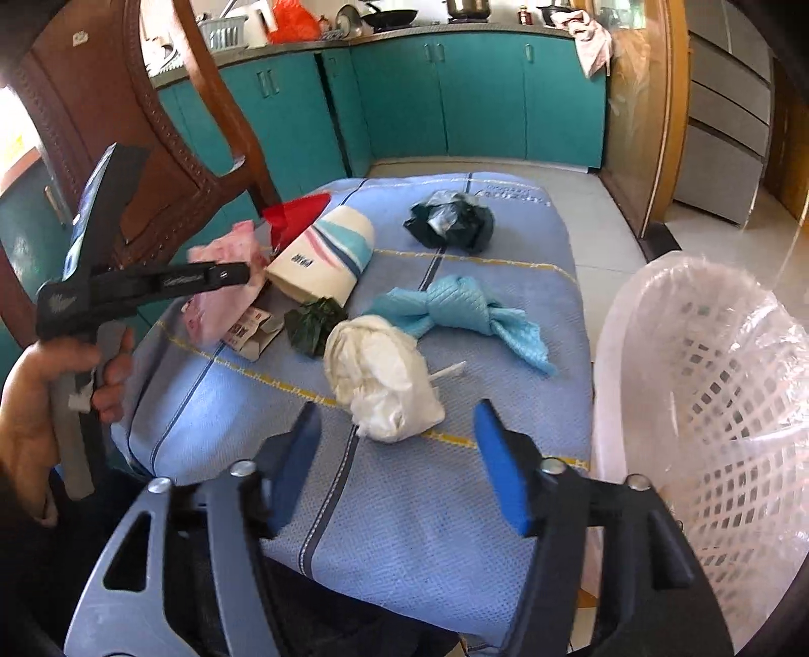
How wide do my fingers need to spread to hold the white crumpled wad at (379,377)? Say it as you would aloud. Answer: Five centimetres.
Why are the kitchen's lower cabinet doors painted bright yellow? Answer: They're teal green, not yellow.
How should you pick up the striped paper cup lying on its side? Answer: Grip its sides gently to avoid crushing it.
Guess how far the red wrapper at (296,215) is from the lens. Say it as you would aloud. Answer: Twenty-six centimetres.
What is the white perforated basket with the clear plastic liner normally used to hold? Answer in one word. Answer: Trash
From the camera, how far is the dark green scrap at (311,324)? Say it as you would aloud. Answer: Twenty-one centimetres.
